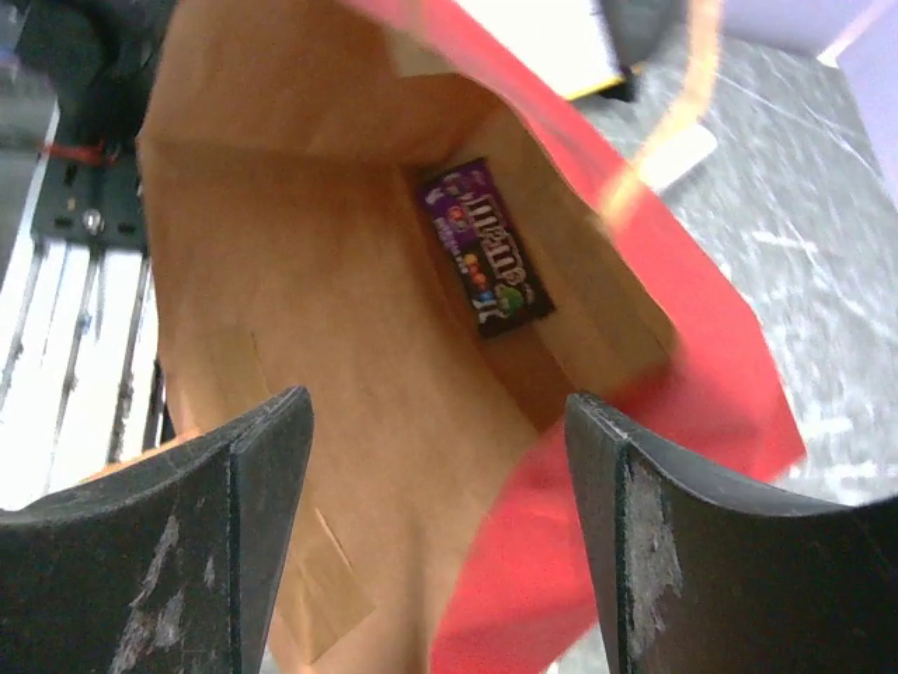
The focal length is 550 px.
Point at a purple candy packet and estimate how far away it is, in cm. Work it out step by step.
Location: (484, 246)
Edges: (449, 170), (520, 326)
Size in the image = √((520 - 449)² + (326 - 170)²) = 171 px
Real size ≈ 13.3 cm
Depth = focal length · real size / size in the image = 550 · 13.3 / 171 = 42.8 cm
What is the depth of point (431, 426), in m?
0.347
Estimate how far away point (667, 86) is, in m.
0.582
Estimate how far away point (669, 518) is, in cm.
7.7
